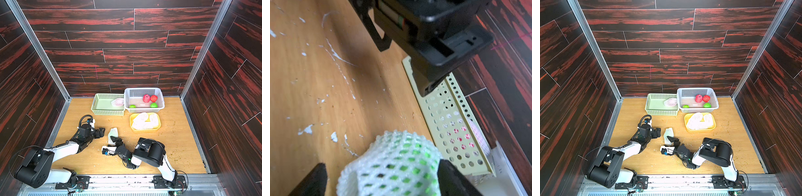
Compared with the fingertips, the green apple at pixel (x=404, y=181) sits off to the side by 1.6 centimeters right.
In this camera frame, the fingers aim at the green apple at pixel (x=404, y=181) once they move down.
